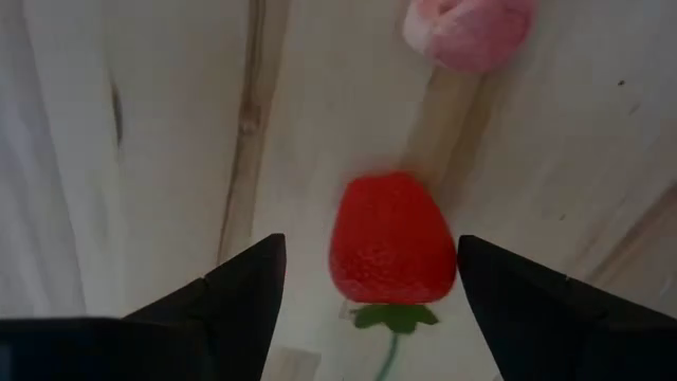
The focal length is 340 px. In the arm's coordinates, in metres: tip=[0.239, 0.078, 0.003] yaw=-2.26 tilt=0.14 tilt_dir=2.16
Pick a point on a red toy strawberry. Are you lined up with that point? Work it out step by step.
Red toy strawberry: at (391, 238)
Where the gripper would land: (372, 253)
Offset right in the image ≈ 0.005 m
Offset up in the image ≈ 0.011 m
Image right, in the arm's axes = (cos(yaw), sin(yaw)) = (cos(-2.26), sin(-2.26)) = (-0.636, -0.772)
Image up, in the arm's axes = (-sin(yaw), cos(yaw)) = (0.772, -0.636)
Move = offset right × image right + offset up × image up = 0.005 × (-0.636, -0.772) + 0.011 × (0.772, -0.636) = (0.005, -0.011) m
Target = tip + move = (0.239, 0.078) + (0.005, -0.011) = (0.244, 0.067) m
Distance to move = √(0.005² + (-0.011)²) = 0.012 m
Lined up (within 0.02 m)? 0.012 < 0.02, so yes
